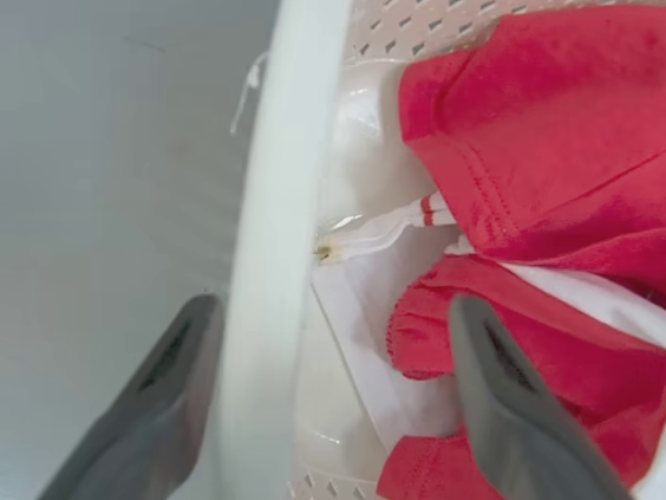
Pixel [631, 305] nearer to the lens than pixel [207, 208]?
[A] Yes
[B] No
[A] Yes
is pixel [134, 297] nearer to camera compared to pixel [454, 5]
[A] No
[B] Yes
[A] No
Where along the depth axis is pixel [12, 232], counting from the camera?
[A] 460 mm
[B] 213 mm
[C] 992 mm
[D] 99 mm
[B] 213 mm
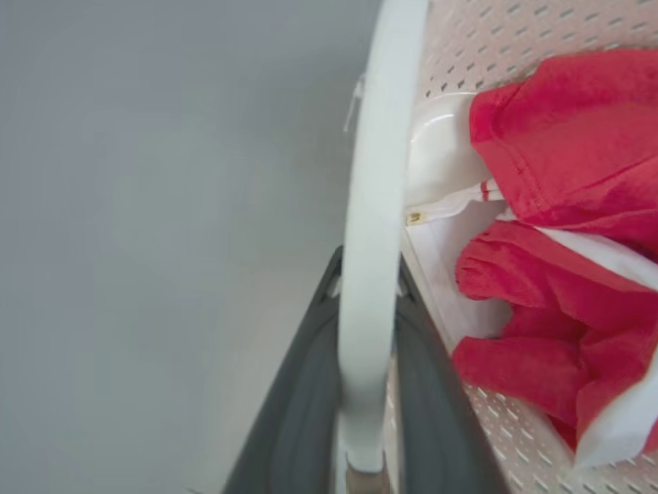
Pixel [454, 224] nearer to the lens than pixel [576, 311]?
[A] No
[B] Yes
[A] No
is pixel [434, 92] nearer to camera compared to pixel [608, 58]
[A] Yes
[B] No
[B] No
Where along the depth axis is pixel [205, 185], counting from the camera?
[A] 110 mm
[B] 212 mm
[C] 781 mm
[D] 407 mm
[B] 212 mm
